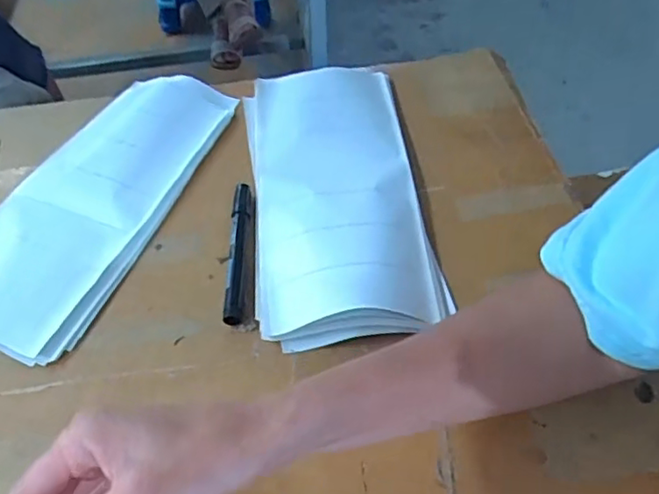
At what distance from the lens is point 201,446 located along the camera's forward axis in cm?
26.8

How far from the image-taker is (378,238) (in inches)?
18.56

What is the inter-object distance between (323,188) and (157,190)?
0.481 feet

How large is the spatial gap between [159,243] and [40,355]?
0.129 m

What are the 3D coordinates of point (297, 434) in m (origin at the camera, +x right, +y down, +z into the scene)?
(-0.015, 0.089, 0.292)

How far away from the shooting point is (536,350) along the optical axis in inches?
14.42

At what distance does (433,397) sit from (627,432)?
5.70 inches

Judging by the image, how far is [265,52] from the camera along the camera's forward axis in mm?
1991

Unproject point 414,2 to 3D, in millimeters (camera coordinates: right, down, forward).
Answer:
(332, -965, 2468)

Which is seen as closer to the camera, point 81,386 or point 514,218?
point 81,386

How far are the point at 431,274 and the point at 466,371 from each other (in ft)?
0.398

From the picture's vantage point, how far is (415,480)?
1.235 feet

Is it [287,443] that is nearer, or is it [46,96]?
[287,443]

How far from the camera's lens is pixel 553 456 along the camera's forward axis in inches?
15.19

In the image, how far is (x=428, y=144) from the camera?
1.876 ft

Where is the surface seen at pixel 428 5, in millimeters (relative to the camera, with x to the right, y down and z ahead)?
(383, -949, 2468)

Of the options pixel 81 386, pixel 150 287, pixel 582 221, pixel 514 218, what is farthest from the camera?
pixel 514 218

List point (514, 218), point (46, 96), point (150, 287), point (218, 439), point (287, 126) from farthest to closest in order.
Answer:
point (46, 96) → point (287, 126) → point (514, 218) → point (150, 287) → point (218, 439)

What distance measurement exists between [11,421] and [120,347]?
8.6 cm

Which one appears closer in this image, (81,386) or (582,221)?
(582,221)

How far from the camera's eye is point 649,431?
1.284 ft

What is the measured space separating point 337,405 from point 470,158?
1.055 feet

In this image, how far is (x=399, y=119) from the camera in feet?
1.942
